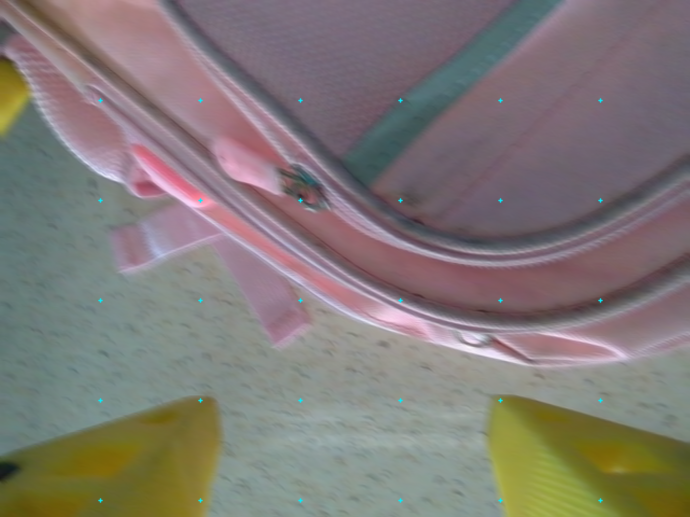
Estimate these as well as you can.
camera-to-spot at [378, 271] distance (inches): 4.4
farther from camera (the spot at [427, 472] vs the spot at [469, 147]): spot at [427, 472]
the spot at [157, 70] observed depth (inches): 4.9
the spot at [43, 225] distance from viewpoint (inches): 10.4
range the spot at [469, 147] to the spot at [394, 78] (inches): 0.9
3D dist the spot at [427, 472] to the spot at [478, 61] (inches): 7.9
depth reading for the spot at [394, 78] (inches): 3.7
